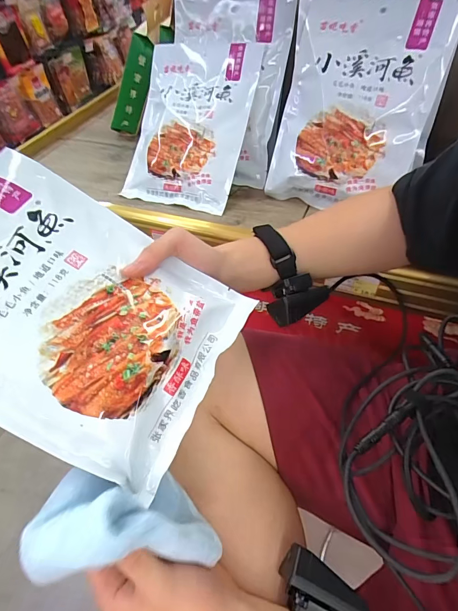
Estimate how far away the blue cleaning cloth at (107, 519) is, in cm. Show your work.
Opposite edges: (18, 552), (213, 529)
True size ≈ 14.5 cm
Apparent size = sqrt((213 - 18)^2 + (552 - 529)^2) = 196 px
Focal length ≈ 370 px
Distance = focal length * true size / apparent size = 370 * 14.5 / 196 = 27.4 cm
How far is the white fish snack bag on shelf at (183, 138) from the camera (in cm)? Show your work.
Opposite edges: (211, 41), (173, 204)
True size ≈ 28.7 cm
Apparent size = sqrt((211 - 173)^2 + (204 - 41)^2) = 167 px
Distance = focal length * true size / apparent size = 370 * 28.7 / 167 = 63.6 cm
